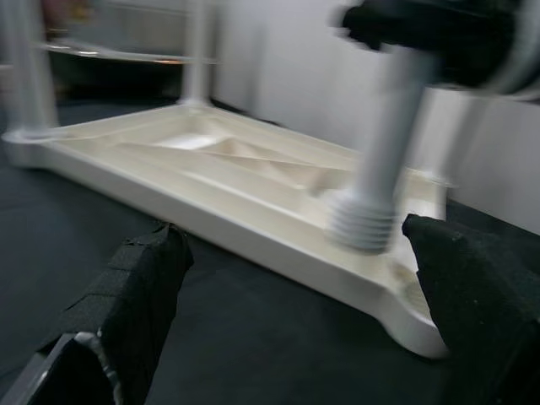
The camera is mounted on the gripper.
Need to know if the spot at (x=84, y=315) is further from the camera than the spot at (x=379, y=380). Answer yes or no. no
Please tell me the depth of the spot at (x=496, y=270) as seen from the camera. roughly 68 mm
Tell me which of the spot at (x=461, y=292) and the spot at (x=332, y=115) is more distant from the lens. the spot at (x=332, y=115)
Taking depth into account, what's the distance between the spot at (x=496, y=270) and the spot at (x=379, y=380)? roughly 202 mm
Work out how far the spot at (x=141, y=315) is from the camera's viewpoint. roughly 70 mm
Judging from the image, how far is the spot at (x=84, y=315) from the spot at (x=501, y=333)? roughly 75 mm
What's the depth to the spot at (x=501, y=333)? roughly 63 mm
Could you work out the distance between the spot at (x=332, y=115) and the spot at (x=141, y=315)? roughly 683 mm
